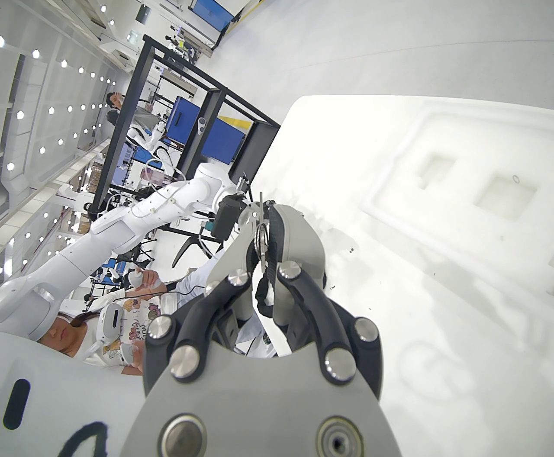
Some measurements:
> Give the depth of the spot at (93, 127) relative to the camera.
4838 mm
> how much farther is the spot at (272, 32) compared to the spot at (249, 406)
2496 mm
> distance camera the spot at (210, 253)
1137 mm
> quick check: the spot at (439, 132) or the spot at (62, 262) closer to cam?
The spot at (439, 132)
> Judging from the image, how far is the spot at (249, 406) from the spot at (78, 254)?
630 mm
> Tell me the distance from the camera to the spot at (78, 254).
481 mm
